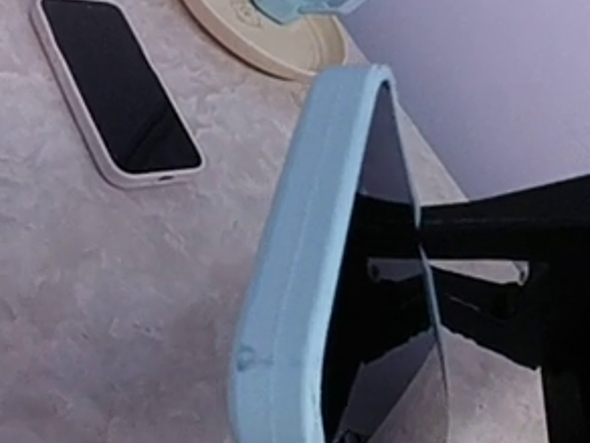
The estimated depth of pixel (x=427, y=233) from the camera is 0.17 meters.
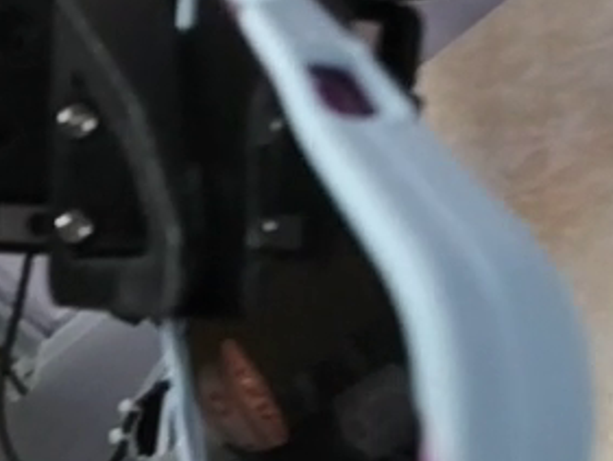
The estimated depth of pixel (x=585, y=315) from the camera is 0.45 meters.
